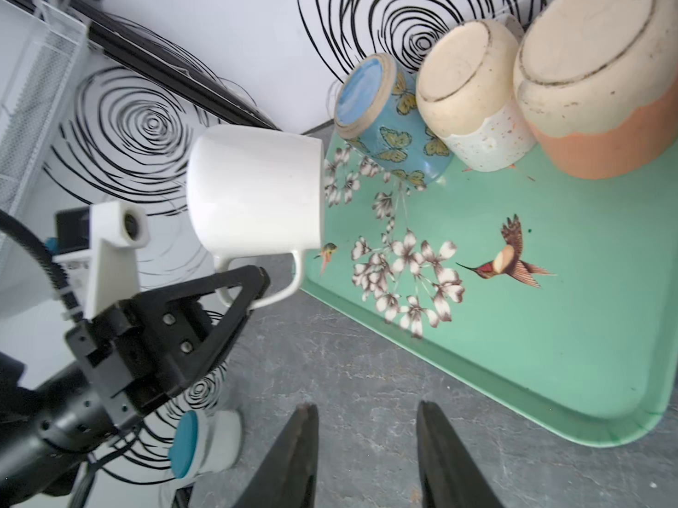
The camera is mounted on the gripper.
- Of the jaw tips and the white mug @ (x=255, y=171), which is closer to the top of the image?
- The white mug @ (x=255, y=171)
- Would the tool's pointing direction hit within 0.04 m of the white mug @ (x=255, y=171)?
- No
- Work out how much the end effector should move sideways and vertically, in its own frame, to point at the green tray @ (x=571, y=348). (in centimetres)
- Right 14.3 cm, down 7.2 cm
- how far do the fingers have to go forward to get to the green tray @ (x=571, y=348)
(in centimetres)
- 10.3 cm
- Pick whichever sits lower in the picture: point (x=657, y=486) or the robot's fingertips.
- Point (x=657, y=486)
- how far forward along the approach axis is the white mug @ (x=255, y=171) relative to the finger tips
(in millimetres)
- 122 mm
